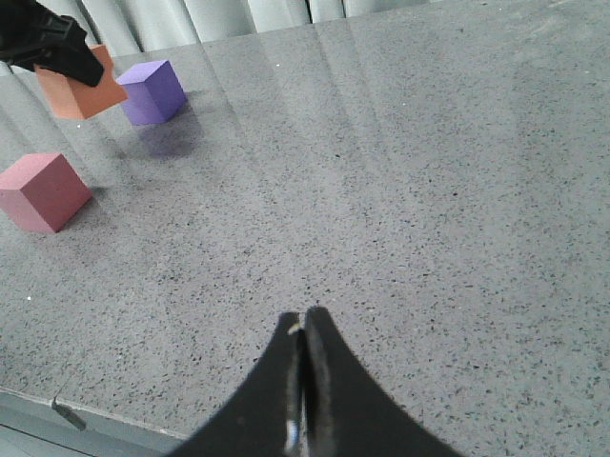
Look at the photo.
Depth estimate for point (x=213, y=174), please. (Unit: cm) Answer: Approximately 48.3 centimeters.
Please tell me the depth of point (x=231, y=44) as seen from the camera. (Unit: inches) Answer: The depth is 30.6 inches.
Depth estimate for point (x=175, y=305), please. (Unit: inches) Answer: Maybe 14.0 inches.
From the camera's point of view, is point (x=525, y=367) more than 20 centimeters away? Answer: Yes.
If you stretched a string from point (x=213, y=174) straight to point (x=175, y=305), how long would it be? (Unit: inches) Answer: Roughly 6.6 inches.
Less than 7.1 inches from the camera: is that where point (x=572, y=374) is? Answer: No.
